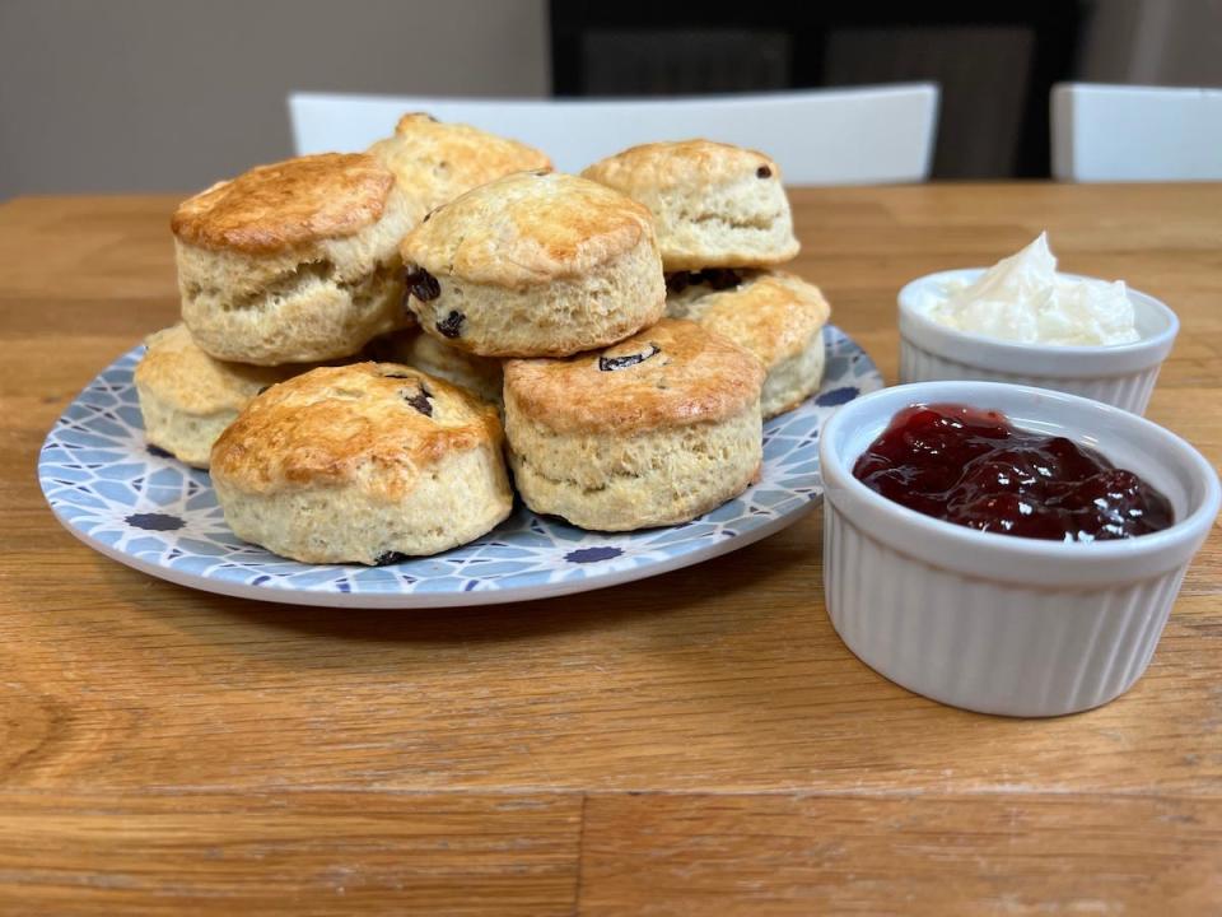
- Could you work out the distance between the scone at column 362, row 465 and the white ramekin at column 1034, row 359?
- Around 20.1 cm.
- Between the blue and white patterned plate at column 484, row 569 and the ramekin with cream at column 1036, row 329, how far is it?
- Around 19.3 cm.
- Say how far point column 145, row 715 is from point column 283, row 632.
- Around 4.1 cm.
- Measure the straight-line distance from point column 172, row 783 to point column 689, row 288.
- Around 22.5 cm.
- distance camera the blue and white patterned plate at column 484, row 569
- Around 36.0 cm.
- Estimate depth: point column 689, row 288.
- Around 45.8 cm.
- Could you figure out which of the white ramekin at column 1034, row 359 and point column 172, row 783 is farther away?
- The white ramekin at column 1034, row 359.
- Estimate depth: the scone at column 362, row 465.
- Around 36.2 cm.
